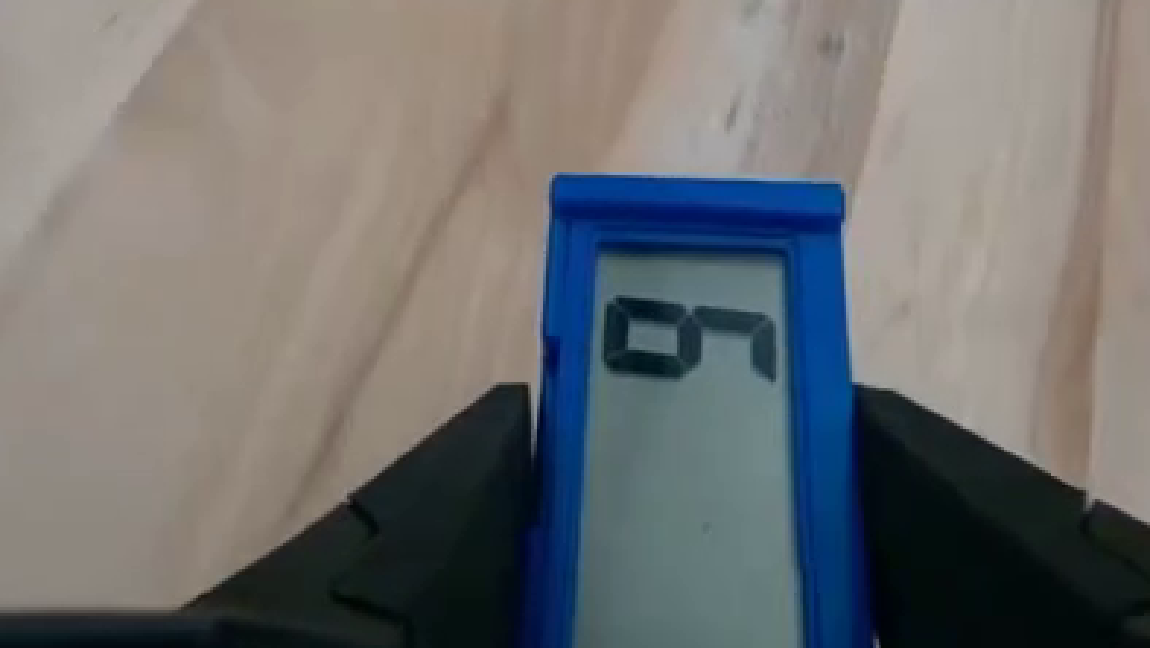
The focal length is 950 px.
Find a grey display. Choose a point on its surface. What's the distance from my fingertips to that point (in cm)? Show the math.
Where the fingertips would meet: at (680, 421), depth ≈ 10.9 cm
Grey display: at (690, 614), depth ≈ 8.9 cm
Forward = object depth − fingertip depth = 8.9 − 10.9 = -2.0 cm
Right of the fingertips ≈ -0.1 cm
Down from the fingertips ≈ 1.5 cm
Straight-line distance = √(forward² + right² + down²) = √((-2.0)² + (-0.1)² + 1.5²) = 2.5 cm
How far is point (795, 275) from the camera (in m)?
0.105
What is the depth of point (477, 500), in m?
0.075
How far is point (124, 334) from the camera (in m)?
0.151
